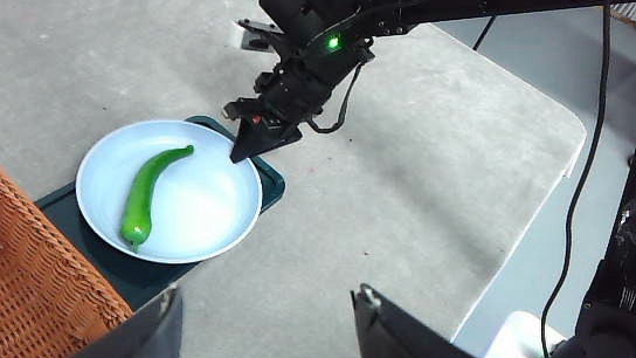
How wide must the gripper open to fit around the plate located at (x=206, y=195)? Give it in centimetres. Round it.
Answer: 20 cm wide.
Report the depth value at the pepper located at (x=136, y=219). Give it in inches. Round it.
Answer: The camera is 22 in from the pepper located at (x=136, y=219).
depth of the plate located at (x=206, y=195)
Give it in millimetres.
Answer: 620 mm.
